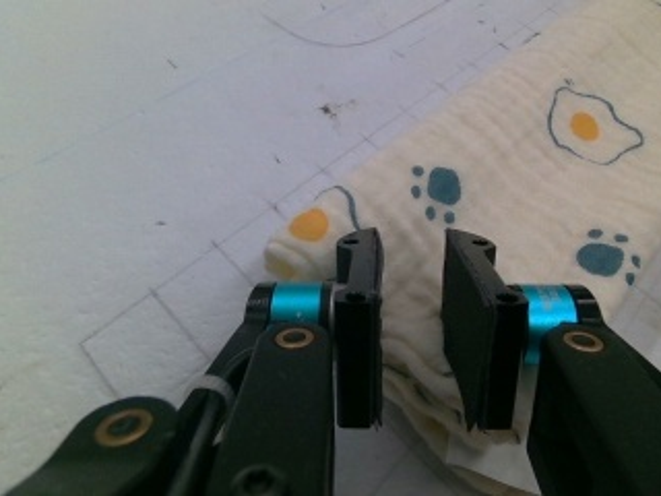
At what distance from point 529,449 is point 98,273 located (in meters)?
0.108

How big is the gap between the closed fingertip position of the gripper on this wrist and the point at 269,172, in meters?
0.056

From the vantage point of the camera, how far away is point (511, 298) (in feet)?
0.227

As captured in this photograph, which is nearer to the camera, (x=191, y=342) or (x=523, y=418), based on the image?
(x=523, y=418)

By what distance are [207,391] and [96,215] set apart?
8.4cm

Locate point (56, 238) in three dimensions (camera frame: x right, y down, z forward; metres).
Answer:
(-0.073, -0.002, 0.125)

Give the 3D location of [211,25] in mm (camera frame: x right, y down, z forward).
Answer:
(-45, -85, 174)

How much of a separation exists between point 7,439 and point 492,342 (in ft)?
0.333

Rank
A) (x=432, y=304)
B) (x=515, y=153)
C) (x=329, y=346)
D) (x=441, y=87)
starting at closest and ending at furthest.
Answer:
(x=329, y=346) → (x=432, y=304) → (x=515, y=153) → (x=441, y=87)

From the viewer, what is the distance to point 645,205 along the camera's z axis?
10.6cm

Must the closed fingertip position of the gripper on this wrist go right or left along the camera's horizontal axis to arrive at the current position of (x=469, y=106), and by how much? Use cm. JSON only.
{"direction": "right", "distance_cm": 1.9}

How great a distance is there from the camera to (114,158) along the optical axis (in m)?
0.139

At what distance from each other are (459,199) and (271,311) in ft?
0.173

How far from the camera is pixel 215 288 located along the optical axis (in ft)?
0.390

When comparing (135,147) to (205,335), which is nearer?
(205,335)

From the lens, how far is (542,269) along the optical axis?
0.097m

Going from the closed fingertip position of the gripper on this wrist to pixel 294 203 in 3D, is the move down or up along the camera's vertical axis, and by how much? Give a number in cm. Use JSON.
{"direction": "up", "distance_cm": 1.9}

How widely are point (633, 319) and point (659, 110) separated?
67mm

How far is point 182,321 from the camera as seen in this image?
11.4 cm

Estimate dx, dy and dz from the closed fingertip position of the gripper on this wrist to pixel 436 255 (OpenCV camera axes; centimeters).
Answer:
(0.4, -0.5, -1.3)

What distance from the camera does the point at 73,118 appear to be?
147 millimetres

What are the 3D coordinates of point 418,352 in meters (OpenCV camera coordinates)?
(0.018, 0.021, 0.088)

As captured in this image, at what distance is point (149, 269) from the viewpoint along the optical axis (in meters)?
0.121

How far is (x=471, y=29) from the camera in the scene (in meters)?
0.185

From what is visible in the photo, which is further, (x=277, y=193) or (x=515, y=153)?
(x=277, y=193)

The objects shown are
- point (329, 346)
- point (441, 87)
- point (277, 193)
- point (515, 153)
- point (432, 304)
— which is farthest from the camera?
point (441, 87)

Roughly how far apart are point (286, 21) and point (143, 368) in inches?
5.50
